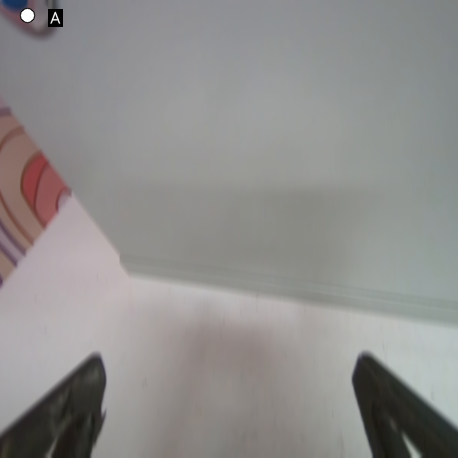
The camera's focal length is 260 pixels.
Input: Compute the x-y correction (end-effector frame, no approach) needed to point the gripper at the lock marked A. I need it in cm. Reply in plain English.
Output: To aim the arm at the lock marked A, jog it 6.7 cm left and 10.8 cm up.
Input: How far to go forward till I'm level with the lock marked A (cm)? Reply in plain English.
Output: The approach-axis offset between the TCP and the lock marked A is 4.6 cm.
